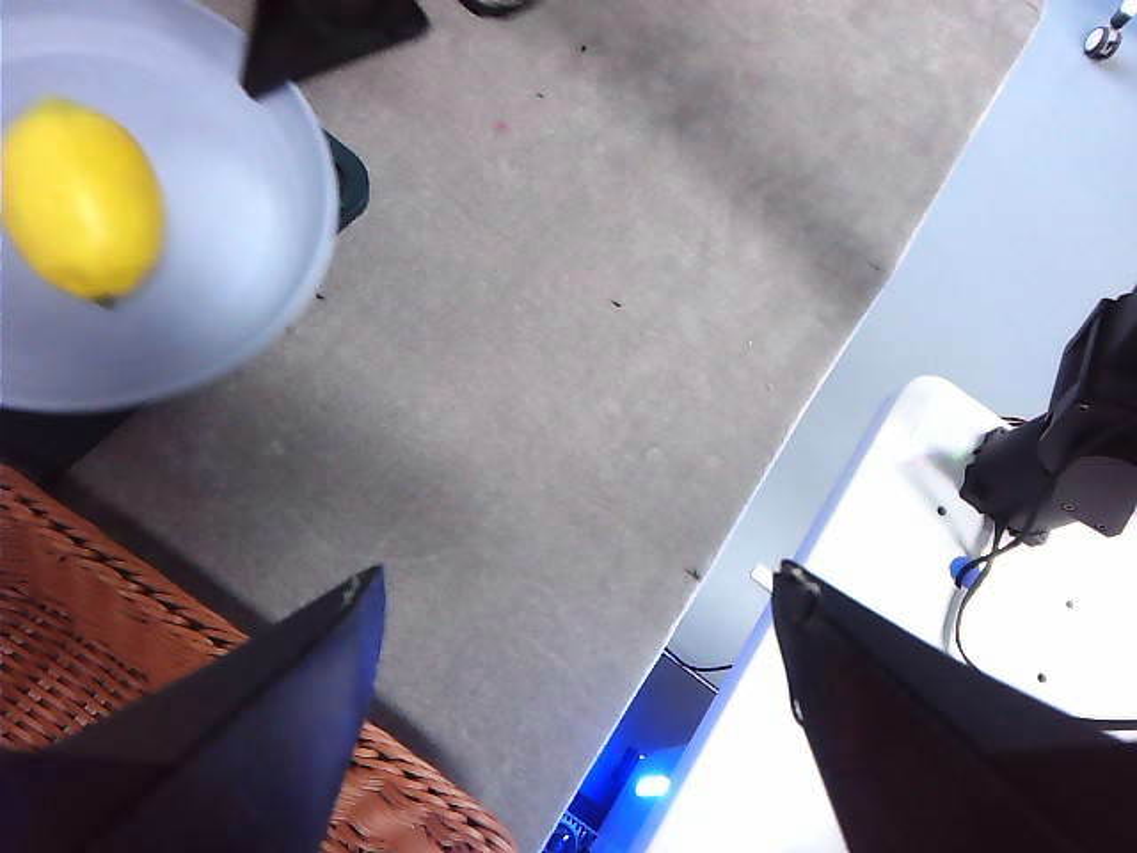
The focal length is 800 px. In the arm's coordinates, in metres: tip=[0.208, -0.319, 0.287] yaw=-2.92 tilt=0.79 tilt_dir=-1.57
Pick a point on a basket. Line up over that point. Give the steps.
Basket: at (107, 606)
Going straight down, the gripper lands at: (460, 710)
Offset right in the picture ≈ -0.145 m
Offset up in the picture ≈ 0.035 m
Picture right, in the arm's axes = (cos(yaw), sin(yaw)) = (cos(-2.92), sin(-2.92)) = (-0.976, -0.220)
Picture up, in the arm's axes = (-sin(yaw), cos(yaw)) = (0.220, -0.976)
Move = offset right × picture right + offset up × picture up = -0.145 × (-0.976, -0.220) + 0.035 × (0.220, -0.976) = (0.149, -0.002) m
Goal = tip + move = (0.208, -0.319) + (0.149, -0.002) = (0.357, -0.321) m
Distance to move = √(0.149² + (-0.002)²) = 0.149 m
Lined up before the move (within 0.02 m)? 0.149 ≥ 0.02, so no
